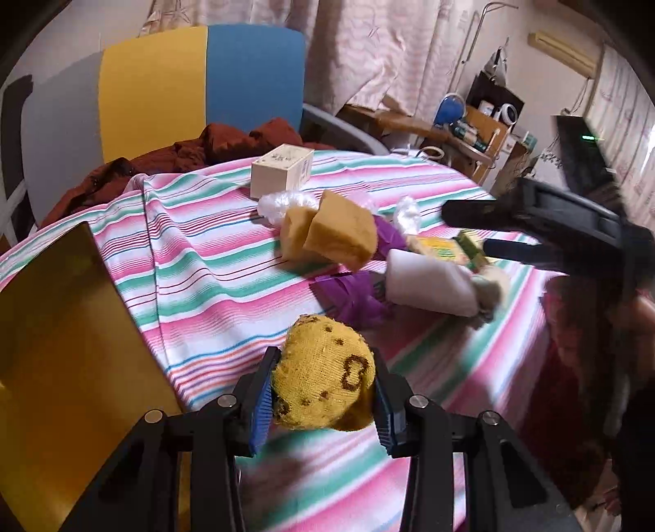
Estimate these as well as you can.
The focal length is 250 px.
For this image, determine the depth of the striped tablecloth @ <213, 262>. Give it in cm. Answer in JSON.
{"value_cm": 23.9}
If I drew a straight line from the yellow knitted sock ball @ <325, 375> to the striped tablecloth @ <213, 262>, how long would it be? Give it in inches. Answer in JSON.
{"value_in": 7.6}
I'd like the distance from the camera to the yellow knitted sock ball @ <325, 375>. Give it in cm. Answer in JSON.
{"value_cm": 9.4}
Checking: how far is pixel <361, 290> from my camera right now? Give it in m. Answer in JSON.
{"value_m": 0.217}
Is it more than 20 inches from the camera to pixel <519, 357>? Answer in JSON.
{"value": false}
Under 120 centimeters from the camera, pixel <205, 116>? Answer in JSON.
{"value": true}
